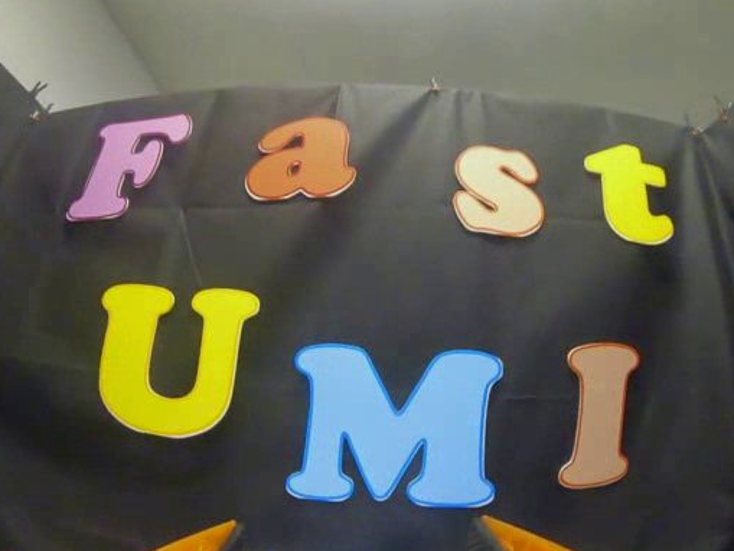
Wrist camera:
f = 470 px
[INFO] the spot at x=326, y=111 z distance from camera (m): 0.994
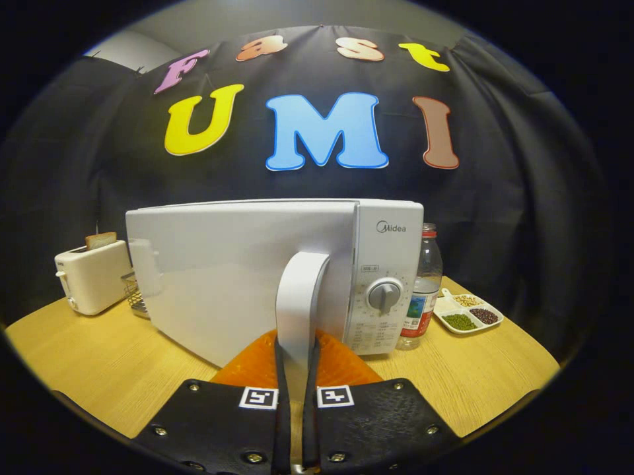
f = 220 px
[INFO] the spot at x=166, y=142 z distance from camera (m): 0.556
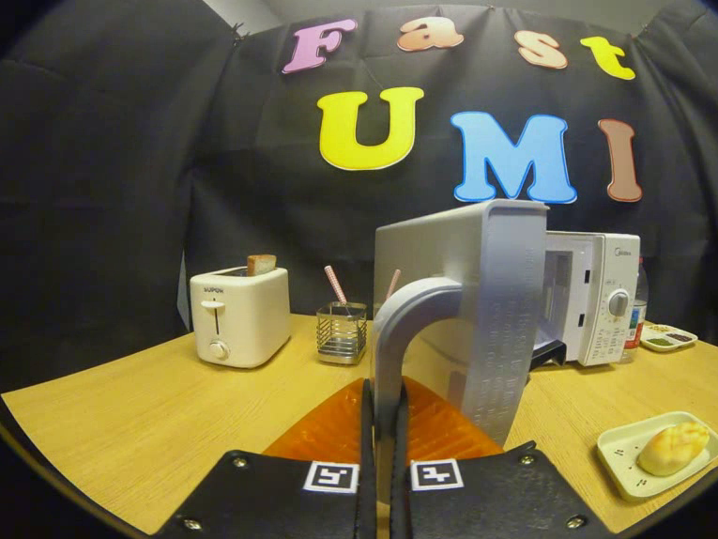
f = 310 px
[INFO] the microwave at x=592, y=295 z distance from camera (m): 0.352
